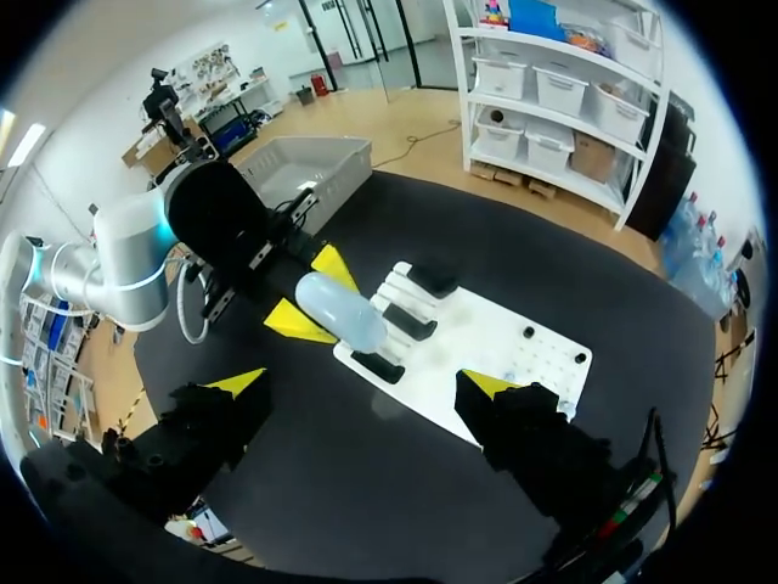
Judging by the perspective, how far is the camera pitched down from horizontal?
Roughly 59 deg.
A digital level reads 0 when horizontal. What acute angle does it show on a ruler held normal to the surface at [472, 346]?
Roughly 90 deg.
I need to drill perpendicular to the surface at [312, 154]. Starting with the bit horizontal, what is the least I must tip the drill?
Roughly 15 deg.
